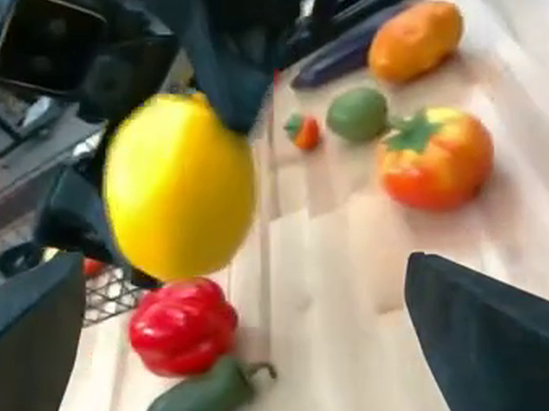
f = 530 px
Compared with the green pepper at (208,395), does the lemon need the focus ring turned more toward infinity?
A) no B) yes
A)
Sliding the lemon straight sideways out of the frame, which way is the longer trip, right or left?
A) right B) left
A)
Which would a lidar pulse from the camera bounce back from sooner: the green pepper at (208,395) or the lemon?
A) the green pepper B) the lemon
B)
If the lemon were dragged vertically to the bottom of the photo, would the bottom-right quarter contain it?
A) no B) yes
A)
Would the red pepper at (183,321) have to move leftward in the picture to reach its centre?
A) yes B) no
B)
